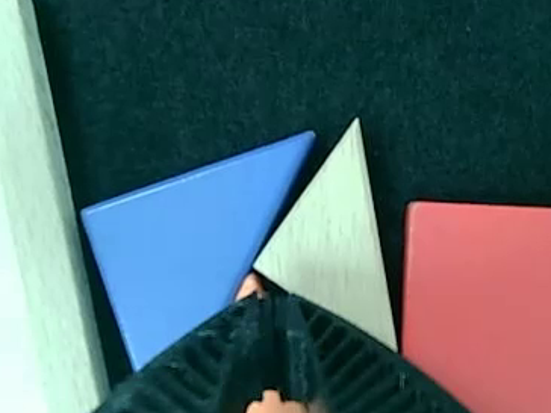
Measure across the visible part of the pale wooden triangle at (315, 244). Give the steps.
True size ≈ 2.3 cm
Opposite edges: (259, 254), (377, 234)
Size in the image = sqrt((377 - 259)^2 + (254 - 234)^2) = 120 px
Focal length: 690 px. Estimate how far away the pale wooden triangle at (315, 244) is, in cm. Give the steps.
Distance = focal length * true size / size in the image = 690 * 2.3 / 120 = 13.2 cm
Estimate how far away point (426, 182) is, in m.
0.139
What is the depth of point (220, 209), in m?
0.132
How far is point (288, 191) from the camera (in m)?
0.132
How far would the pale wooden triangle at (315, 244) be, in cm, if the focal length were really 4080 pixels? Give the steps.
Distance = focal length * true size / size in the image = 4080 * 2.3 / 120 = 78.2 cm
